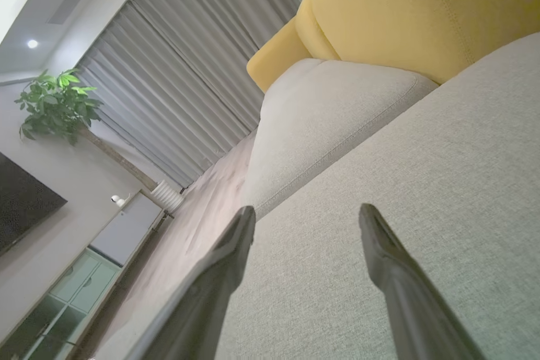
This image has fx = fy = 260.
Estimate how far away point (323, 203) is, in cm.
33.3
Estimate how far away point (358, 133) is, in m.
0.545
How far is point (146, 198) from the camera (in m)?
2.822
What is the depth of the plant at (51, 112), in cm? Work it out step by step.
Physical span ≈ 74.6 cm
Endpoints: (26, 137), (81, 85)
Span in the image = √((81 - 26)² + (137 - 85)²) = 76 px
Distance = focal length × physical span / span in the image = 260 × 74.6 / 76 = 255.2 cm
